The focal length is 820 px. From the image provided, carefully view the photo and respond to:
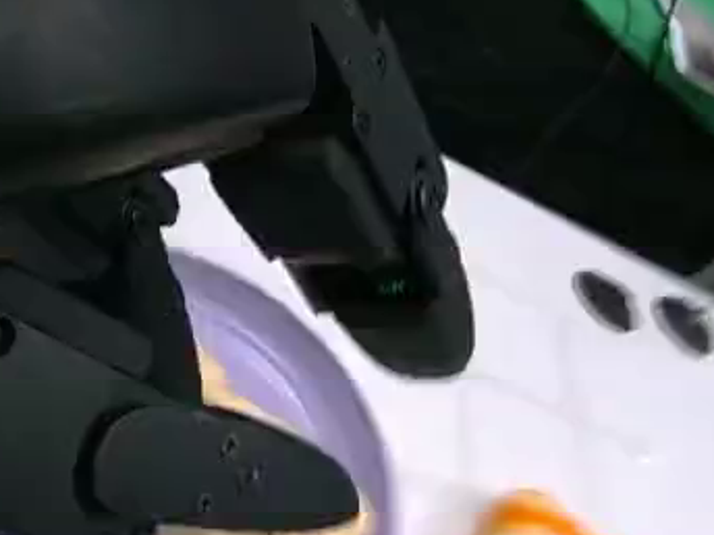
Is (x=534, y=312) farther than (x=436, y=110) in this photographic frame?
No

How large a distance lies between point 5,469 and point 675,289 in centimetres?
63.7

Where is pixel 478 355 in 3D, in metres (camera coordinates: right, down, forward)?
(0.069, 0.051, 0.467)

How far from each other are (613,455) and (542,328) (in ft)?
0.302

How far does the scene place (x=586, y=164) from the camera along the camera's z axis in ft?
2.789

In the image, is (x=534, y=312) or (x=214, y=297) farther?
(x=534, y=312)

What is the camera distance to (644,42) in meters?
0.802

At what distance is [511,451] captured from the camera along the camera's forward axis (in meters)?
0.425

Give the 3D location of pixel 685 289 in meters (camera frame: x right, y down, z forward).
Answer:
(0.263, 0.018, 0.662)

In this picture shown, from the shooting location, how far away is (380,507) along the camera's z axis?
0.329 meters

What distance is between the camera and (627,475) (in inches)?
18.07

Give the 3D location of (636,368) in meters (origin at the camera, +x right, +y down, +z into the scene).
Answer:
(0.184, 0.067, 0.543)

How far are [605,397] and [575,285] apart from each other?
0.338 ft

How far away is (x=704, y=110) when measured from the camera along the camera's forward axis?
80.9cm

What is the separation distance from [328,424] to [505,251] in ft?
0.829

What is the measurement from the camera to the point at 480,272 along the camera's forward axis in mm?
528

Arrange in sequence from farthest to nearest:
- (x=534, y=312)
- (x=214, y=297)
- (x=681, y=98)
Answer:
(x=681, y=98) > (x=534, y=312) > (x=214, y=297)

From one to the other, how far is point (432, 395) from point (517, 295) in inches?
5.28

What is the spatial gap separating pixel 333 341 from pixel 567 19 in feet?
1.665

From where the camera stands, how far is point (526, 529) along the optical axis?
0.352m

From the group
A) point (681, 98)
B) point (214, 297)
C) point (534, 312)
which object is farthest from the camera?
point (681, 98)

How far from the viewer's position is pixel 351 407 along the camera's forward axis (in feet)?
1.159
